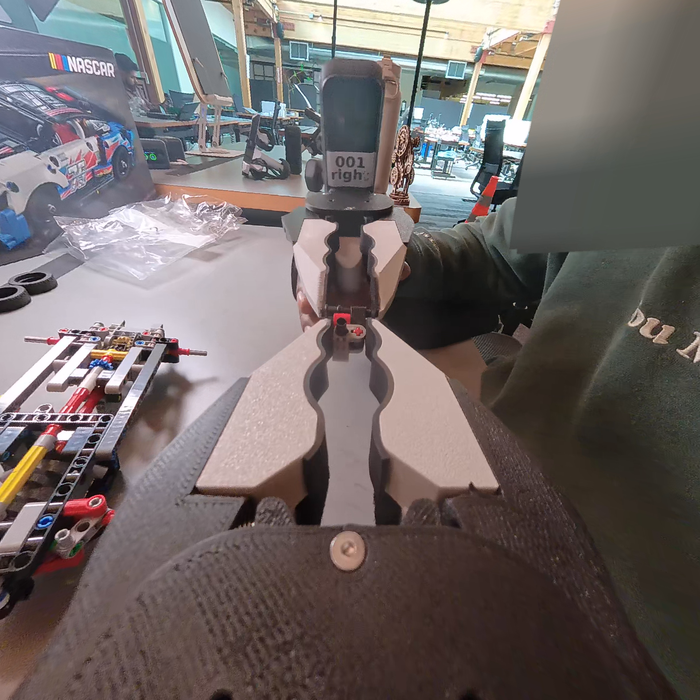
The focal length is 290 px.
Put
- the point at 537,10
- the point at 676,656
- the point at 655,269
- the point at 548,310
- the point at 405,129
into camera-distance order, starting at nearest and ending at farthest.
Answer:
the point at 676,656 < the point at 655,269 < the point at 548,310 < the point at 405,129 < the point at 537,10

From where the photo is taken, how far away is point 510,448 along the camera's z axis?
0.239 feet

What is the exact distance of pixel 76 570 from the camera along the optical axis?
16.3 cm

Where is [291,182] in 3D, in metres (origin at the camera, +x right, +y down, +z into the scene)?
(-0.150, -0.428, 0.751)

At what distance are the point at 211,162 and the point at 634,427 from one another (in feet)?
3.659

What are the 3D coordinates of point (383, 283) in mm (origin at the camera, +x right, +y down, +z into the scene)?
(18, -37, 163)

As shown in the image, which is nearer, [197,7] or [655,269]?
[655,269]

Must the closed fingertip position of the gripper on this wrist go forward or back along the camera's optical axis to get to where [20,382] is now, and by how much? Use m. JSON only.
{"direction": "forward", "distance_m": 0.041}

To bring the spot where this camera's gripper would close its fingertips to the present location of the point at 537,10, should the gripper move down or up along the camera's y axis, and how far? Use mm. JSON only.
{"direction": "up", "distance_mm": 4995}

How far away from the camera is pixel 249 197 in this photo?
2.055 ft

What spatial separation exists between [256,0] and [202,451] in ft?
25.801

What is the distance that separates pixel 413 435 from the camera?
0.076 meters

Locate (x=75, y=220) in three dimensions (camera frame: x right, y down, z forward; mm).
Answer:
(-423, -199, 452)

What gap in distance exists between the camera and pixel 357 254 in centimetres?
23.9

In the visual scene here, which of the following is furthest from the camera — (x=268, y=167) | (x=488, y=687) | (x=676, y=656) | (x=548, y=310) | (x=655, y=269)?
(x=268, y=167)

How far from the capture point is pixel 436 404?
86mm

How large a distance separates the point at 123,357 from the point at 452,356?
323 millimetres

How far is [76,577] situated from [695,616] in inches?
12.38

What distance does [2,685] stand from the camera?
5.12 inches

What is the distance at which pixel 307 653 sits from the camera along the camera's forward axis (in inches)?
1.57

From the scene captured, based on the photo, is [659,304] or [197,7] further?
[197,7]

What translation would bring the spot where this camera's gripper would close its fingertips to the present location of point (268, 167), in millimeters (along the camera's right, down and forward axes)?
(-209, -454, 600)

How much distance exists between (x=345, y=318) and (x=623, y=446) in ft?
0.616

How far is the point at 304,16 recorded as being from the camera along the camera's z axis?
4996 millimetres

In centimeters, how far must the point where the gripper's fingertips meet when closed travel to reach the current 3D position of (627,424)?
18.2

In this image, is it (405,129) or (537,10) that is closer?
(405,129)

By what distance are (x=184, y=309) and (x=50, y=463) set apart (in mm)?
241
